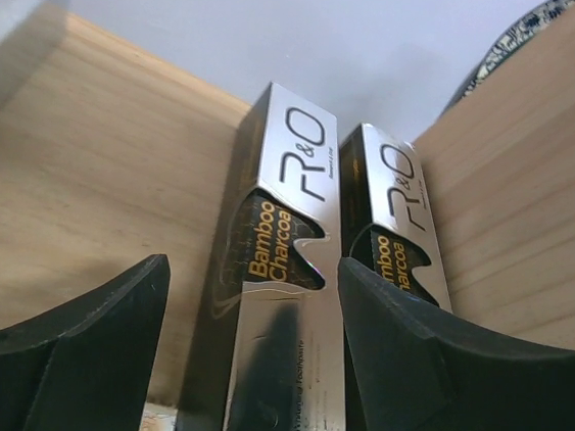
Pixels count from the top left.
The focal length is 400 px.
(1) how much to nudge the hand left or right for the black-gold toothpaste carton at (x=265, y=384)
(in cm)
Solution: right: 0.5 cm
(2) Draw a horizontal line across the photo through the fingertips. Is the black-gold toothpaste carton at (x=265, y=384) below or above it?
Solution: below
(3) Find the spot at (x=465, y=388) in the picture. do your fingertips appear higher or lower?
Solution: higher
